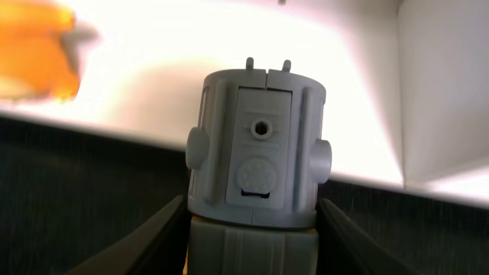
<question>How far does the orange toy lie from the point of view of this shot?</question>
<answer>Around 0.164 m.</answer>
